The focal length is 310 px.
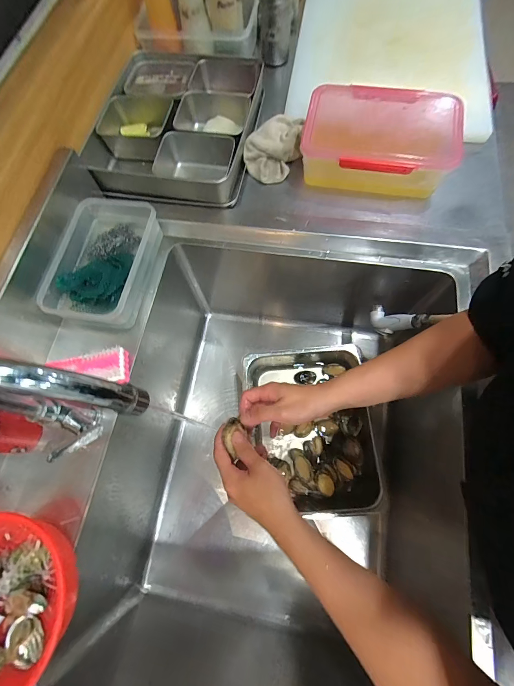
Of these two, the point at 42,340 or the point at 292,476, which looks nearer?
the point at 42,340

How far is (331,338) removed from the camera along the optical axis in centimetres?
80.5

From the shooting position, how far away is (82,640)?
1.525 feet

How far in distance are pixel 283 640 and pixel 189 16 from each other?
1.233m

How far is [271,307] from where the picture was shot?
0.791 meters

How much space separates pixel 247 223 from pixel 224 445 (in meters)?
0.388

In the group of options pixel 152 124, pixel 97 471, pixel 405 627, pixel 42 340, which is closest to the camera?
pixel 405 627

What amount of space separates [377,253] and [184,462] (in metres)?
0.615

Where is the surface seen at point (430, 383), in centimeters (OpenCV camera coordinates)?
(20.9, 4.9, 36.9)

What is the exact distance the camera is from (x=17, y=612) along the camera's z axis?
37.1 centimetres

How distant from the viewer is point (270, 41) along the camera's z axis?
0.682 meters

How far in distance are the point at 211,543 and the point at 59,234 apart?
0.695 m

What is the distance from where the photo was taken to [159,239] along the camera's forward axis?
573mm

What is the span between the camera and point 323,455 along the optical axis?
683mm

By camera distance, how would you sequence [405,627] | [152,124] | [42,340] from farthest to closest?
[152,124], [42,340], [405,627]

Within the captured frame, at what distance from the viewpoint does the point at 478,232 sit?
519 millimetres

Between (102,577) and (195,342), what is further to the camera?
(195,342)

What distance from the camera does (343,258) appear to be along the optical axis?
21.36 inches

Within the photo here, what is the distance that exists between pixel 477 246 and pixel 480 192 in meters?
0.142

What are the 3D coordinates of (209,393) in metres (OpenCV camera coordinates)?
(-0.119, 0.126, 0.766)

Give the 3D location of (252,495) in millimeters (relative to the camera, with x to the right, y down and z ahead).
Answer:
(-5, 177, 357)

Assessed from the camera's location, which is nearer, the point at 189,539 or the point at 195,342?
the point at 189,539

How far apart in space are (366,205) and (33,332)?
668 mm
